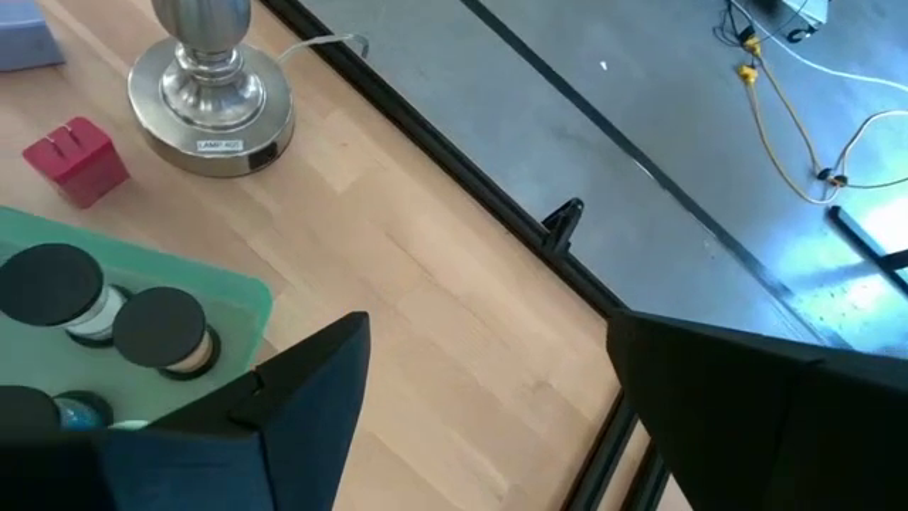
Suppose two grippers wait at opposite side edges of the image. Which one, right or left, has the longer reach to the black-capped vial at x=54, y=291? right
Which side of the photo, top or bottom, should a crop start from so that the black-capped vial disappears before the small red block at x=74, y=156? bottom
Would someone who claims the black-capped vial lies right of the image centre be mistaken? yes
